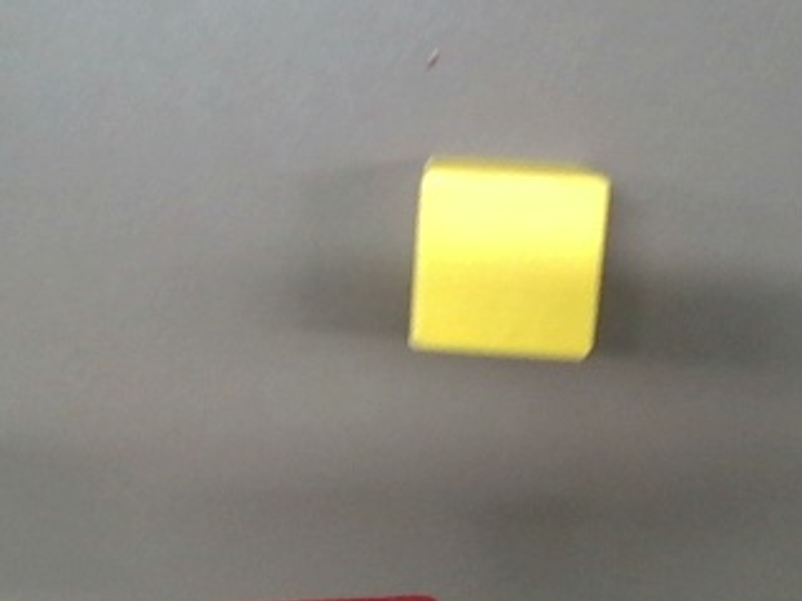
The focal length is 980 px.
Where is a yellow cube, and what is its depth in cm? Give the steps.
Location: (509, 230)
Opposite edges: (502, 353), (516, 163)
Size in the image = √((516 - 502)² + (353 - 163)²) = 191 px
Physical size ≈ 5.2 cm
Depth = focal length × physical size / size in the image = 980 × 5.2 / 191 = 26.7 cm
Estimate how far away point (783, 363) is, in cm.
31.7
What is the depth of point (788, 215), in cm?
30.5
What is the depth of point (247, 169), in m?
0.311
